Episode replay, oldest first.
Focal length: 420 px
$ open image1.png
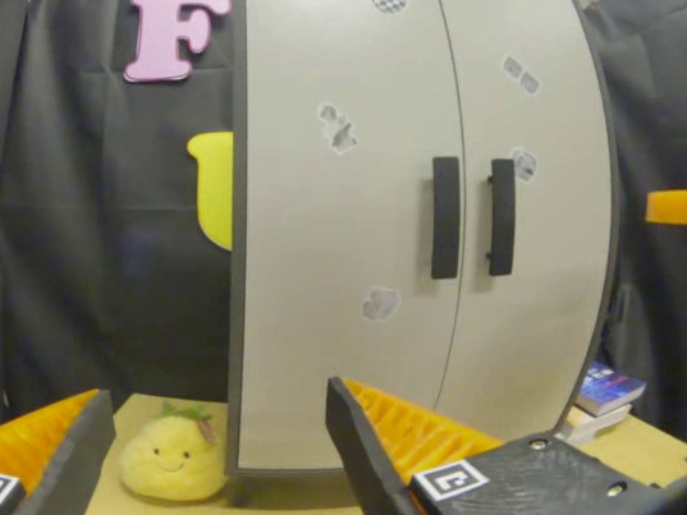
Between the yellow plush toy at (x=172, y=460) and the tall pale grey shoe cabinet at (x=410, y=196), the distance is 30.6 cm.
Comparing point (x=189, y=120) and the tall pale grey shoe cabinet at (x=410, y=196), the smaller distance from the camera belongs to the tall pale grey shoe cabinet at (x=410, y=196).
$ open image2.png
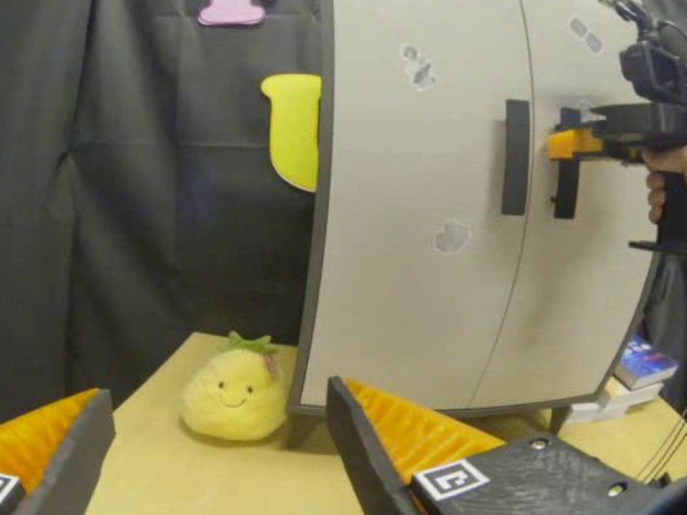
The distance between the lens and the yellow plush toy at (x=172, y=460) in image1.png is 29.4 cm.
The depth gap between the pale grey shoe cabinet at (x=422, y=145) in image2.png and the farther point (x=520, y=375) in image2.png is 5.7 cm.
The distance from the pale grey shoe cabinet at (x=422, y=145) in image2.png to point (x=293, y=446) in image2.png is 33.0 cm.
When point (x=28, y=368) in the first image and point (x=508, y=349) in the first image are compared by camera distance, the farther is point (x=28, y=368) in the first image.
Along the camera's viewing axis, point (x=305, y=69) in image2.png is 43.5 cm out.
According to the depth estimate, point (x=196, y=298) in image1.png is 46.4 cm from the camera.
